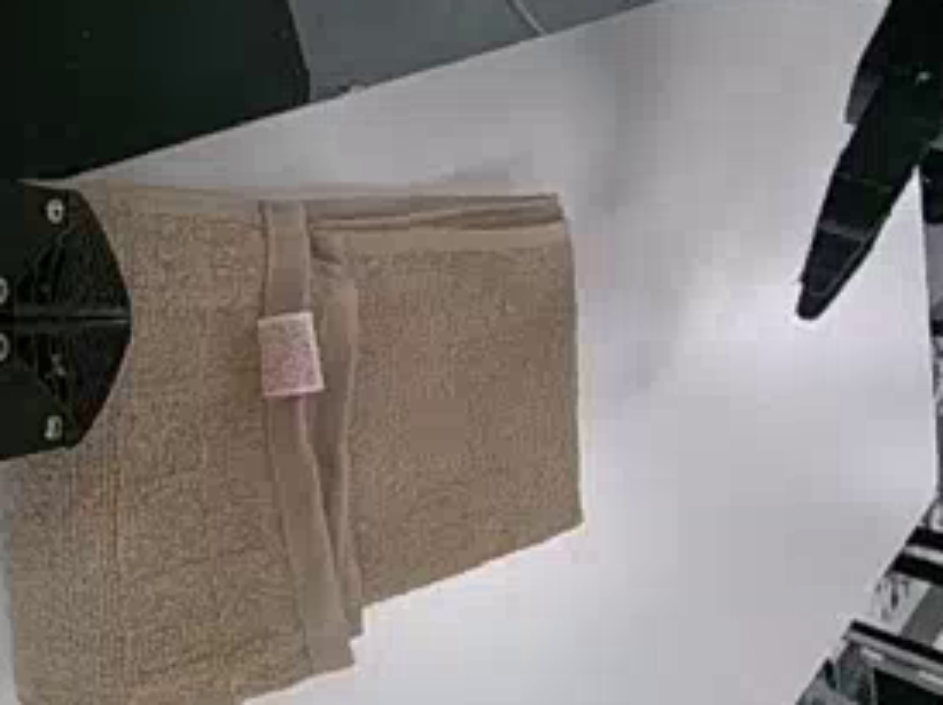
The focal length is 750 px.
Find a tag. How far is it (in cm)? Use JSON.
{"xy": [283, 331], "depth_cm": 25.8}
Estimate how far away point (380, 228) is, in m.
0.324
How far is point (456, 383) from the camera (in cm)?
35.0
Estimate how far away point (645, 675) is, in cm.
49.3
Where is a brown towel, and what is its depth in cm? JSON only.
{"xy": [242, 514], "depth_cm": 27.3}
